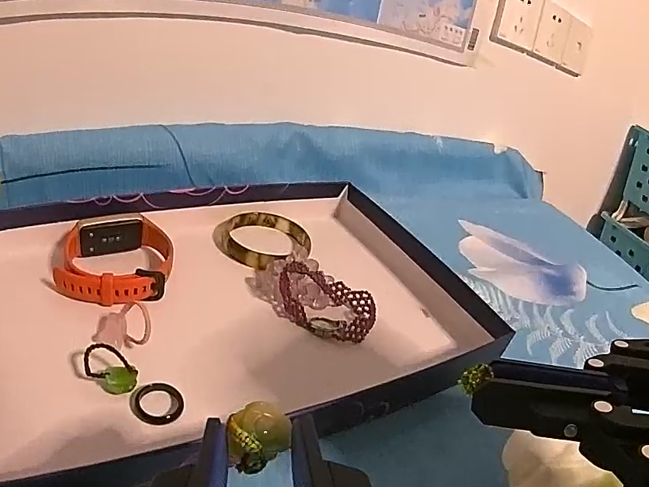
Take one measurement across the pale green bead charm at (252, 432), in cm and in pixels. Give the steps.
True size ≈ 1.6 cm
Opposite edges: (237, 411), (273, 459)
Size in the image = √((273 − 237)² + (459 − 411)²) = 60 px
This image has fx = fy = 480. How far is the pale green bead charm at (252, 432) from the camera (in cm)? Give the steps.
Depth = focal length × true size ÷ size in the image = 480 × 1.6 ÷ 60 = 12.8 cm
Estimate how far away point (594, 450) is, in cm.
12.5
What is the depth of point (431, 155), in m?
0.496
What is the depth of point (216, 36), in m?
0.341
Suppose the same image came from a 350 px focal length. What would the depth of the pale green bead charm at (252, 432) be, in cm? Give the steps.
Depth = focal length × true size ÷ size in the image = 350 × 1.6 ÷ 60 = 9.3 cm
